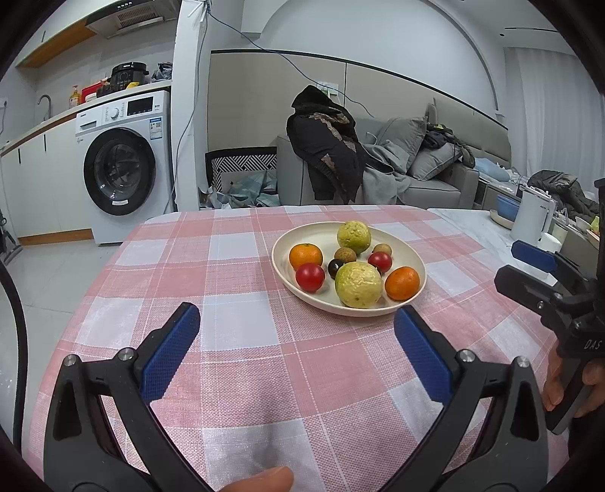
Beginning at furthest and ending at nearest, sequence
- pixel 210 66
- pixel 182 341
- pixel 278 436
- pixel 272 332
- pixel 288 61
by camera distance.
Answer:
pixel 288 61 → pixel 210 66 → pixel 272 332 → pixel 278 436 → pixel 182 341

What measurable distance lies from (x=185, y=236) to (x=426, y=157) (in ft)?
4.863

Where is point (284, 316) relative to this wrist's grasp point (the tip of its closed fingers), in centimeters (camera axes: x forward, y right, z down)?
(9.4, -1.2, 4.2)

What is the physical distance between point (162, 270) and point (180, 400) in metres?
0.188

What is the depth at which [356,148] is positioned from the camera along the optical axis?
1.027 meters

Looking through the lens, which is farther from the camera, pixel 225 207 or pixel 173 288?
pixel 225 207

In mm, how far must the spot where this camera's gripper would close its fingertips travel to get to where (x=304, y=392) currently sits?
85

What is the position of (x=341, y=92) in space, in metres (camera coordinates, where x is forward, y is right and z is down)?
(1.450, 0.333, -1.081)

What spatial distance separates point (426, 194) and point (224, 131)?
4.373 ft

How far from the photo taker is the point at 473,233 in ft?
2.090

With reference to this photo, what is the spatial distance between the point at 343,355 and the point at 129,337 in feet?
0.679

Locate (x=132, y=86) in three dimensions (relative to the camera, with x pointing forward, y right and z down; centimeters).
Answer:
(77.6, -83.9, -78.5)

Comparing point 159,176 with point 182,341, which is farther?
point 159,176

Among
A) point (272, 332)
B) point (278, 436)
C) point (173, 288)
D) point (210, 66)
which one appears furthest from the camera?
point (210, 66)

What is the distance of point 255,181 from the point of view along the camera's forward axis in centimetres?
155.3

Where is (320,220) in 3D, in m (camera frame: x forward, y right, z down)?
(0.441, 0.045, -0.037)

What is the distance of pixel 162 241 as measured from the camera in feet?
1.126

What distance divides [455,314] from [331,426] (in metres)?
0.195

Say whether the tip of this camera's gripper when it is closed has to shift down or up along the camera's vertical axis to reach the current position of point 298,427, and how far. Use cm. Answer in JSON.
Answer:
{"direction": "down", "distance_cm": 9.6}

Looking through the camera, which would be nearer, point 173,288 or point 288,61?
point 173,288

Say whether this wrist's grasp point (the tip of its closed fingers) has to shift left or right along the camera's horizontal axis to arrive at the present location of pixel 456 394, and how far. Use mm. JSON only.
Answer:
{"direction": "right", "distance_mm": 48}

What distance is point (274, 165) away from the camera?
1576 mm

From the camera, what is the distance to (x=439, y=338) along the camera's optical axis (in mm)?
74

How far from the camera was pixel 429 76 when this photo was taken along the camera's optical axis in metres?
1.499

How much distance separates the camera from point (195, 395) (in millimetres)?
138

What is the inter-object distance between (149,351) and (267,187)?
1.580 m

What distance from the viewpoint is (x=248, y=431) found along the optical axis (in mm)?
118
